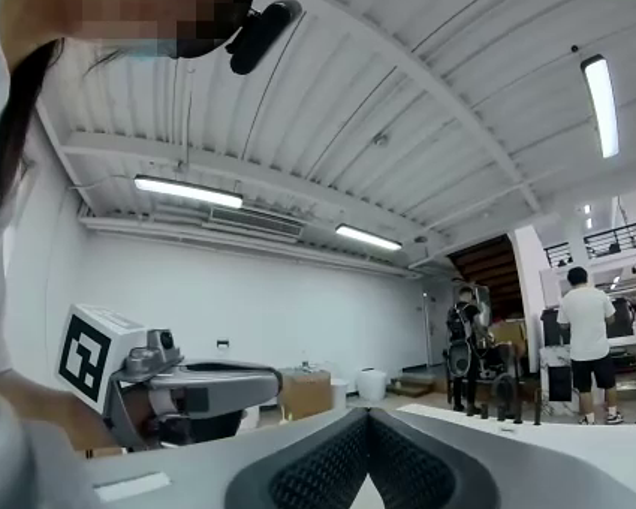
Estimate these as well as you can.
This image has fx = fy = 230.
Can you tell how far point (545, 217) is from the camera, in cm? The depth is 222.5 cm.
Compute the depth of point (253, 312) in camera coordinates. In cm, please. I'd estimate 346.7 cm.
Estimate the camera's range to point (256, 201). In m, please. 3.030 m.
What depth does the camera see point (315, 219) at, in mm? Close to 3337 mm.
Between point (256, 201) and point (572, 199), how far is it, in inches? I'd say 164.0 in.
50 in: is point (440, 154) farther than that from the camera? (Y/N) Y
